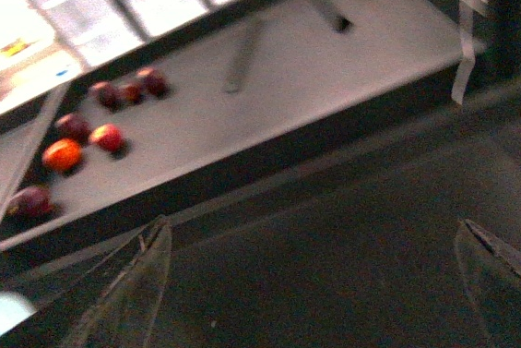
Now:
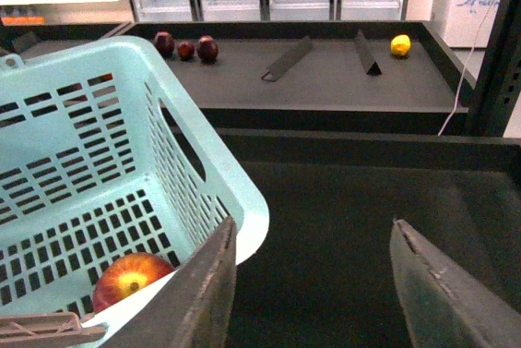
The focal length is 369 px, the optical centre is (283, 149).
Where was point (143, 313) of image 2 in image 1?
on the gripper
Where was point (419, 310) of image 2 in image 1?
on the gripper
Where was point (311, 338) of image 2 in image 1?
out of view
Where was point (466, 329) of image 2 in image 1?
on the gripper
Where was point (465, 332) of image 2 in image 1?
on the gripper
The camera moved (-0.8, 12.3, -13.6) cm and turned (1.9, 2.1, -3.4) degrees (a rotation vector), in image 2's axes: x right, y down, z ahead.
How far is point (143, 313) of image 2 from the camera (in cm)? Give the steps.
Same point in image 1: it moves with the camera, so can't triangulate
Depth by eye ≈ 6.3 cm
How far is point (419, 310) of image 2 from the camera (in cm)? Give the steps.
Same point in image 1: it moves with the camera, so can't triangulate
Depth by eye ≈ 8.2 cm
